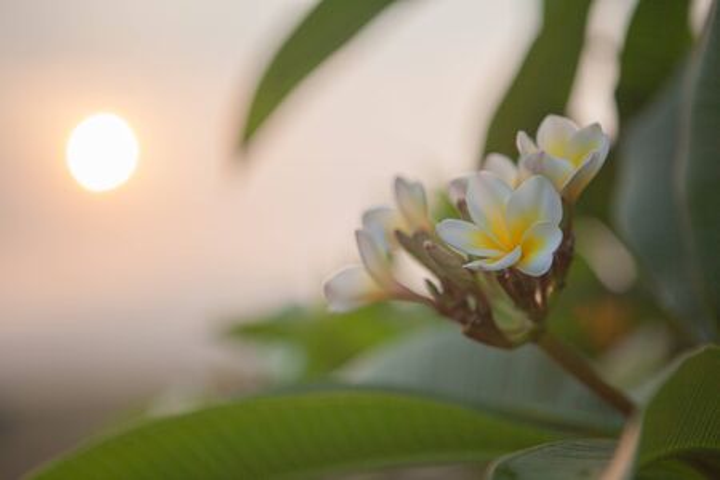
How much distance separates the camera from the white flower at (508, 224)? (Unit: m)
It's roughly 0.658 m from the lens.
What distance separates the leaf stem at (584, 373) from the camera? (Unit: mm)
That's 715 mm.
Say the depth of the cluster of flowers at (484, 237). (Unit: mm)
Close to 663 mm.
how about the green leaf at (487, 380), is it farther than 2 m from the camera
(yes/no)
no
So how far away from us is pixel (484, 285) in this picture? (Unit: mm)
That's 687 mm.
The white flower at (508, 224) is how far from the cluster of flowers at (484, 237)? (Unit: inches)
0.5 in
